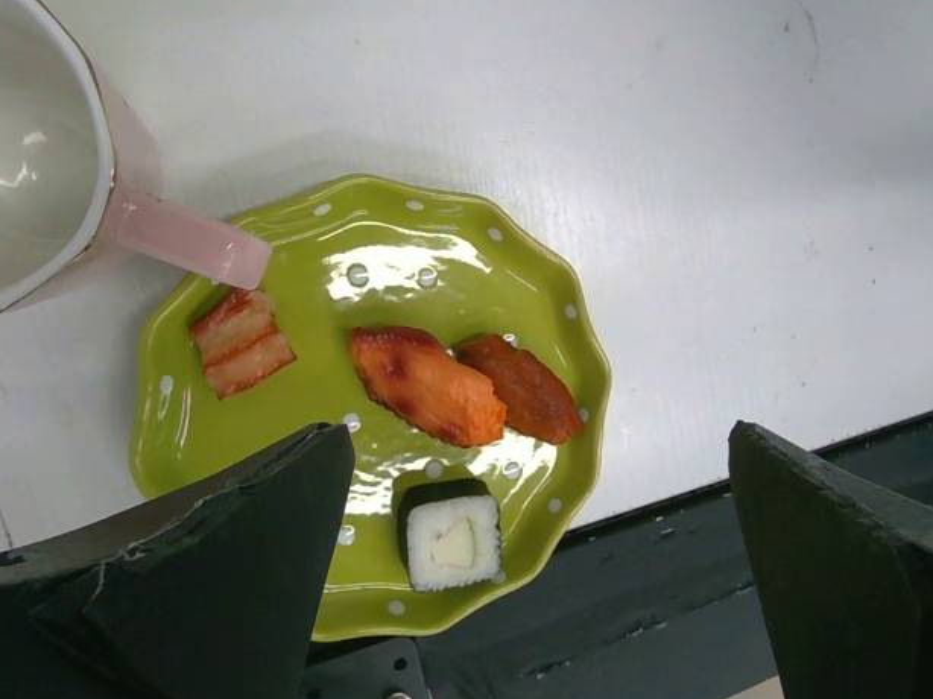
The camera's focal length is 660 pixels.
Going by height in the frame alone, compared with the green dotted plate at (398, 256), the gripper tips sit lower.
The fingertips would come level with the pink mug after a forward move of 11.2 cm.
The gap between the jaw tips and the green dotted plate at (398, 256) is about 15.5 cm.
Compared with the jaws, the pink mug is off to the left.
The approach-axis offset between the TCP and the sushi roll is 4.6 cm.
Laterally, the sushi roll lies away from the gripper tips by 3.9 cm to the left.
